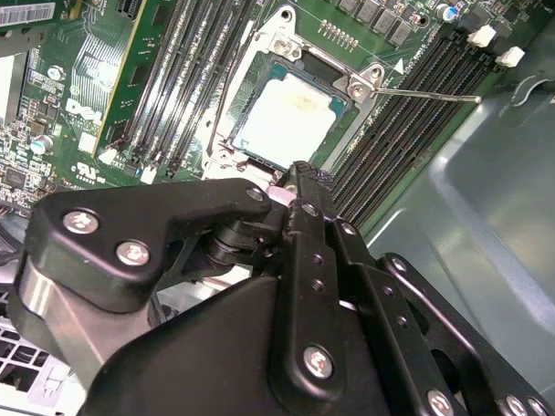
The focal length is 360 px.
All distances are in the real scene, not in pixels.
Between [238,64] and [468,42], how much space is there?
116 millimetres

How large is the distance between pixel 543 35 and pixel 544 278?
0.13 metres

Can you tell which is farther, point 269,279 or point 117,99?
point 117,99

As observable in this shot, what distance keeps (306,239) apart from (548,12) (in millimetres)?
187

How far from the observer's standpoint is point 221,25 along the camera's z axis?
0.586 ft

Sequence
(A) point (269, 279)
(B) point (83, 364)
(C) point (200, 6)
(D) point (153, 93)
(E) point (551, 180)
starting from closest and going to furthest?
(B) point (83, 364)
(A) point (269, 279)
(E) point (551, 180)
(C) point (200, 6)
(D) point (153, 93)

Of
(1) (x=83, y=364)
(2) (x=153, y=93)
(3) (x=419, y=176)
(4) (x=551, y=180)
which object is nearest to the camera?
(1) (x=83, y=364)

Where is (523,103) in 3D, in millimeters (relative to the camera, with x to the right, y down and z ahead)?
(126, -54, 182)

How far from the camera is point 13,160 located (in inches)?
8.57

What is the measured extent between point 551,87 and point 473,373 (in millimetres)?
151

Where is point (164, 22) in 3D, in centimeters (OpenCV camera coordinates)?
(-5.3, -8.8, 17.0)

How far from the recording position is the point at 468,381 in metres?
0.09

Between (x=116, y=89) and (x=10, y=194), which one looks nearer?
(x=116, y=89)

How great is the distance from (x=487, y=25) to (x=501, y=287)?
0.13 metres

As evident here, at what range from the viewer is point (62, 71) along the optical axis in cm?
19.0

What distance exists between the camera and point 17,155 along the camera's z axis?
0.22m

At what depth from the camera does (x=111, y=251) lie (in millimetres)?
66

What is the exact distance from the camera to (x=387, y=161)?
0.717ft

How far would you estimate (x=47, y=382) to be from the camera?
9.15 inches

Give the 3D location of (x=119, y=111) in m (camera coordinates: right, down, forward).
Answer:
(-0.079, -0.048, 0.179)

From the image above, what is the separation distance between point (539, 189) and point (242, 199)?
0.13m

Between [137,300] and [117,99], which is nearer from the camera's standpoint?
[137,300]

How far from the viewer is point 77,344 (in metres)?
0.06
